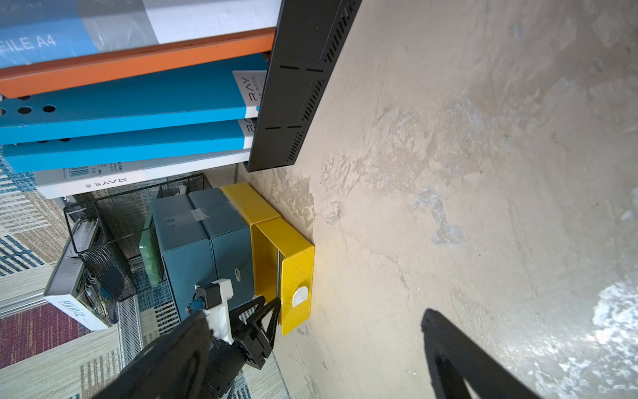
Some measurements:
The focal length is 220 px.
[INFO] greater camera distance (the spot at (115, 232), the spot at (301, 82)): the spot at (115, 232)
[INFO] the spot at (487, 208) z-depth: 18.7 cm
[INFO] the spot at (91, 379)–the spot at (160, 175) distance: 76.8 cm
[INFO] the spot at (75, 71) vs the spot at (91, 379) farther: the spot at (91, 379)
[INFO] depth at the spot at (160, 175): 30.7 cm
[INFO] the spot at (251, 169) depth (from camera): 36.4 cm
